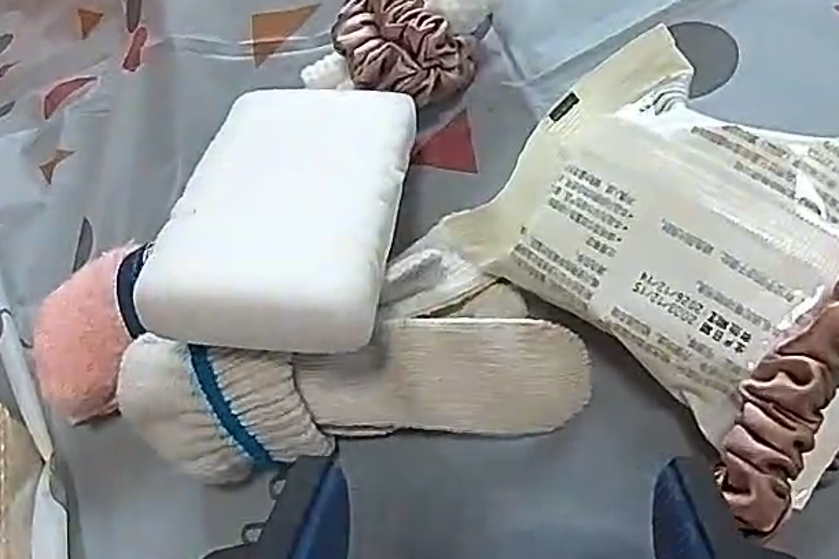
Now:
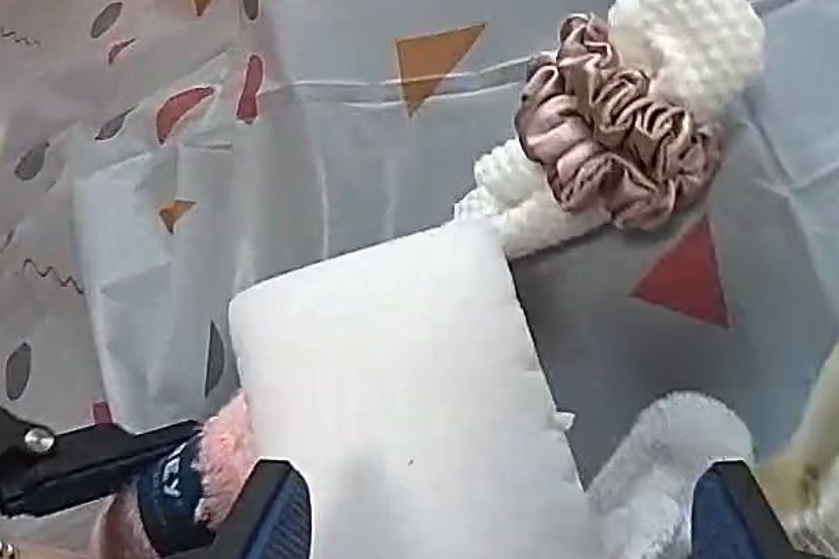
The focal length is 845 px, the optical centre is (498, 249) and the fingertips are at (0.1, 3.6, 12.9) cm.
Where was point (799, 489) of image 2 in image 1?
[515, 227]
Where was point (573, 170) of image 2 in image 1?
[364, 55]
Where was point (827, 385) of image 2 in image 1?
[529, 154]
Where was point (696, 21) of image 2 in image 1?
out of view
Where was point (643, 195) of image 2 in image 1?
[410, 73]
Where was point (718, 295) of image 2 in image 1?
[471, 155]
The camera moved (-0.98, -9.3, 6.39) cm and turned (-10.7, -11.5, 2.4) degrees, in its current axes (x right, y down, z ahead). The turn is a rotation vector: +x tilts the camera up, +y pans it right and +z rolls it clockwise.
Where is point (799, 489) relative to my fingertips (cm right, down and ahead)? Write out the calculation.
Same point in image 1: (515, 227)
Lens distortion: noticeable, but triangulation still works here
With the camera's turn undone = (515, 227) rotated by (10.7, 11.5, -2.4) degrees = (686, 59)
Shift in y = 59 - 489 = -430 px
Pixels from centre = 59 - 249 = -190 px
Depth = (focal length · move down - pixels from centre · move ahead) / shift = (845 · (-9.3) - (-190) · 6.39) / (-430) = (-7858.5 - (-1214.1)) / (-430) = -6644.4 / (-430) = 15.5 cm
Right of the camera ≈ 6.0 cm
Down from the camera ≈ 4.7 cm
Offset = (right, down, depth) - fingertips = (6.0, 4.7, 15.5) - (0.1, 3.6, 12.9) = (5.9, 1.1, 2.6) cm
Between the fingers? no
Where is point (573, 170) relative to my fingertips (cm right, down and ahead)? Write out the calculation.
Same point in image 1: (364, 55)
Lens distortion: small
With the camera's turn undone = (364, 55) rotated by (10.7, 11.5, -2.4) degrees = (520, -115)
Shift in y = -115 - 170 = -285 px
Pixels from centre = -115 - 249 = -364 px
Depth = (focal length · move down - pixels from centre · move ahead) / shift = (845 · (-9.3) - (-364) · 6.39) / (-285) = (-7858.5 - (-2325.96)) / (-285) = -5532.54 / (-285) = 19.4 cm
Right of the camera = (x - centre x) · depth / focal length = (573 - 498) · 19.4 / 845 = 1.7 cm
Down from the camera = (y - centre y) · depth / focal length = (170 - 249) · 19.4 / 845 = -1.8 cm
Offset = (right, down, depth) - fingertips = (1.7, -1.8, 19.4) - (0.1, 3.6, 12.9) = (1.6, -5.4, 6.5) cm
Between the fingers? no
